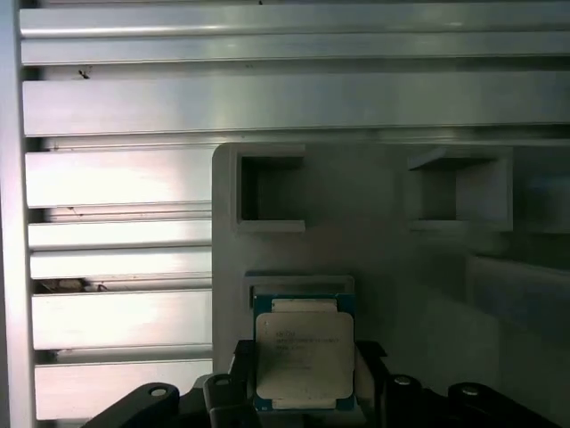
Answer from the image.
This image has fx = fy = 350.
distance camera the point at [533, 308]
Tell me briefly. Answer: About 146 millimeters from the camera.
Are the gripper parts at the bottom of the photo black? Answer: Yes, the gripper parts at the bottom are black.
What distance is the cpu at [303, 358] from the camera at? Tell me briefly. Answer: 151 millimeters, roughly.
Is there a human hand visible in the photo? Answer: No, there is no human hand in view.
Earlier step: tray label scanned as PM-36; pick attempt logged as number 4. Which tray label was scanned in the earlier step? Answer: The scanned tray label was PM-36.
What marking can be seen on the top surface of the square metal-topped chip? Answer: It has faint lines of printed or etched text on it.
